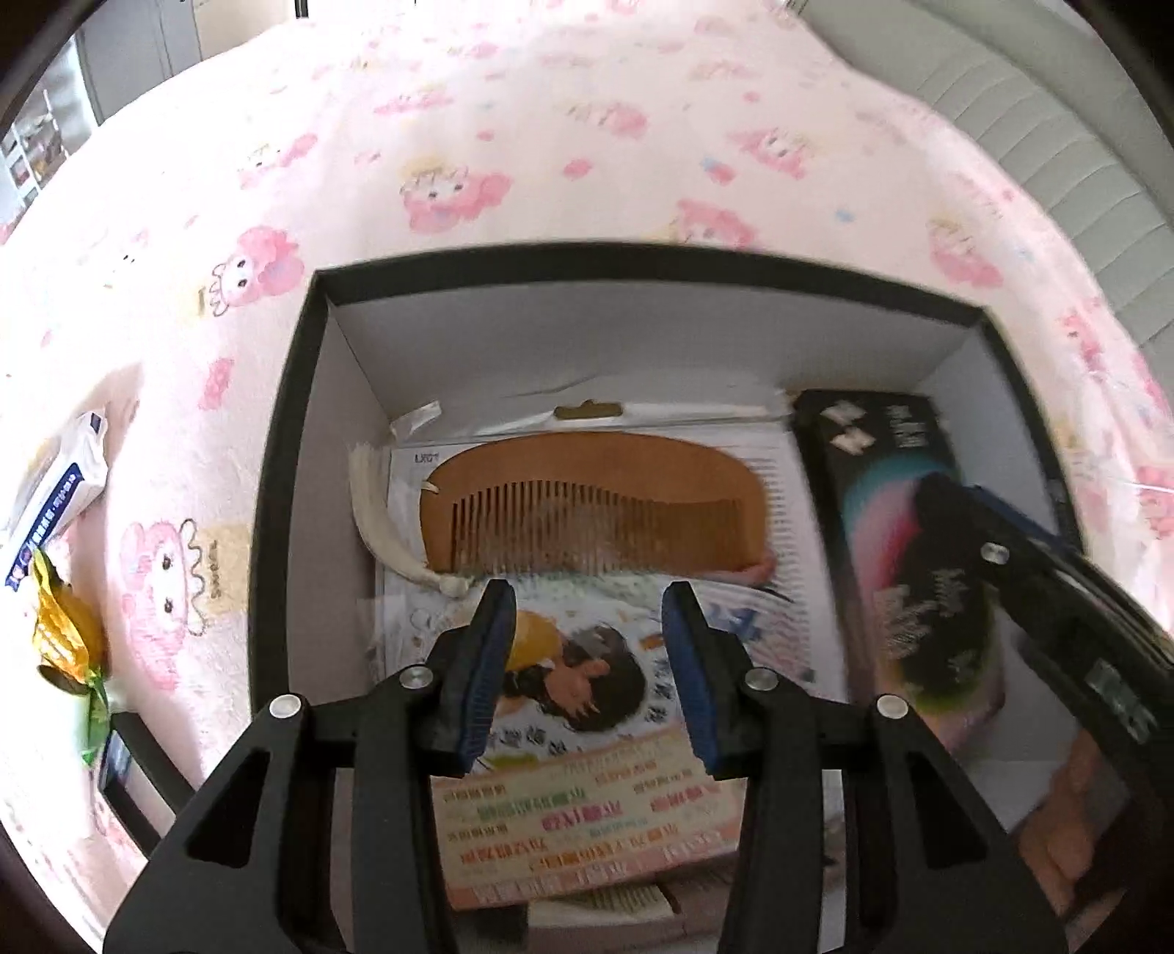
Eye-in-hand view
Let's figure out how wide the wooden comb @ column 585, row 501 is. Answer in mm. 50 mm
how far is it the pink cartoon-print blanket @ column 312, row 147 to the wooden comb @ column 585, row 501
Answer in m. 0.400 m
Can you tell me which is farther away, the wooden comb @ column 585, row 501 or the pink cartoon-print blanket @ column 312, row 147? the pink cartoon-print blanket
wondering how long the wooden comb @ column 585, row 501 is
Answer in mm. 125 mm
